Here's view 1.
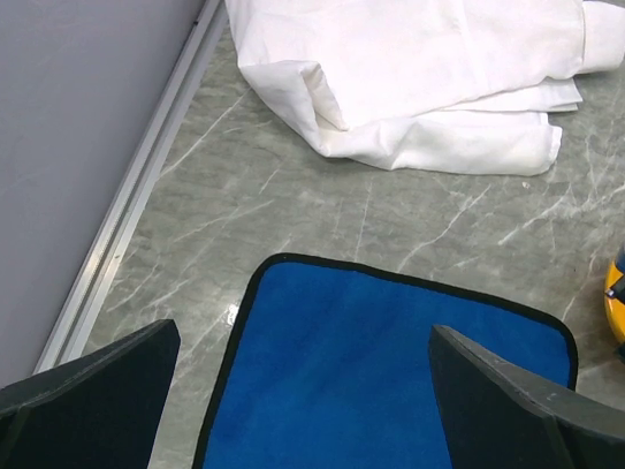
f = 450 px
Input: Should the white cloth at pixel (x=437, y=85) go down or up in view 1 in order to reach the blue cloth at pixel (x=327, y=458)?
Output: Down
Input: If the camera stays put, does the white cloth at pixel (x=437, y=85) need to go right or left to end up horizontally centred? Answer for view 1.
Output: Left
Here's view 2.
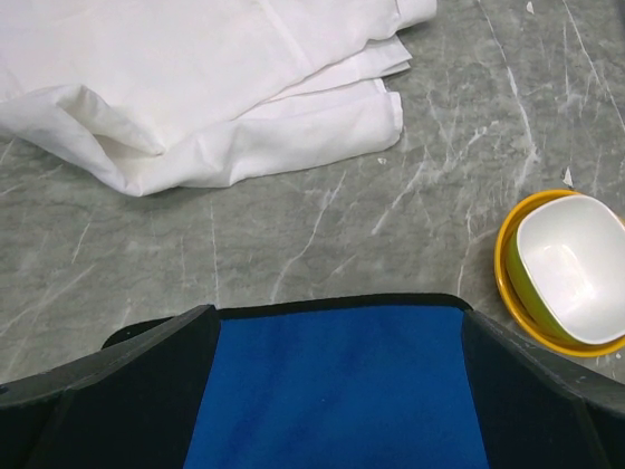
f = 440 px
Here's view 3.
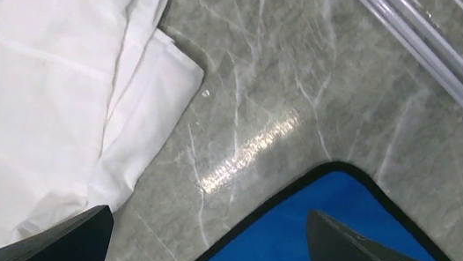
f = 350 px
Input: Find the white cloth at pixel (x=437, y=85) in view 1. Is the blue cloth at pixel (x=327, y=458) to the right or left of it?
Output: Left
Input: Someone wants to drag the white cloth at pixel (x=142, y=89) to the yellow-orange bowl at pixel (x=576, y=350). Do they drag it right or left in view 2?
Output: Right
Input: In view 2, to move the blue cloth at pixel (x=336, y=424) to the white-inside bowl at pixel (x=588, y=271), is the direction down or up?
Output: Up
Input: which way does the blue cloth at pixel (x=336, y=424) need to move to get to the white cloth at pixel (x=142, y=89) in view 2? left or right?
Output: Left
